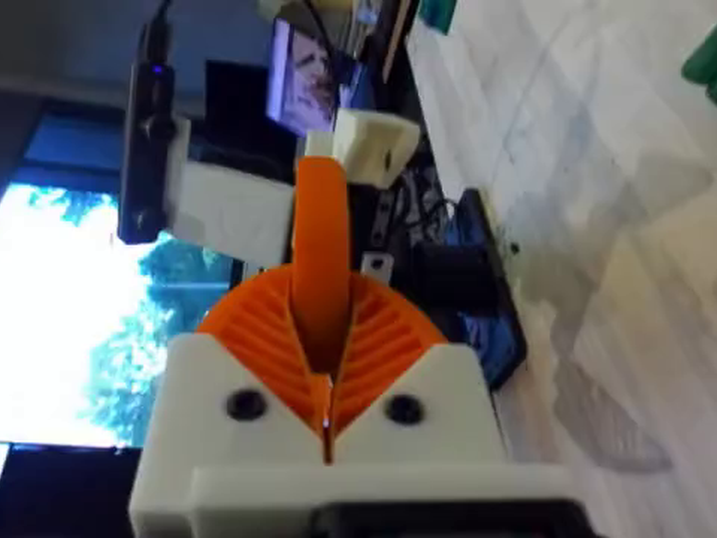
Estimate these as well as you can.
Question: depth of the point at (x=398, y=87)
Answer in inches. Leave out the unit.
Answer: 37.4

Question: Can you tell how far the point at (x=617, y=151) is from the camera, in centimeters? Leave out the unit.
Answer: 35.6

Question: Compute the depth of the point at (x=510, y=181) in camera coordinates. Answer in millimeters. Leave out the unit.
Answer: 496

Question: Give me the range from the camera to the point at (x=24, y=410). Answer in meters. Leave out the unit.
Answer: 2.400

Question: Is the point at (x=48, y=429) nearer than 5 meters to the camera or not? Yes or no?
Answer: yes

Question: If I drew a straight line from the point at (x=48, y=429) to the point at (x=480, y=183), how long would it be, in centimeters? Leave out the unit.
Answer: 252.0

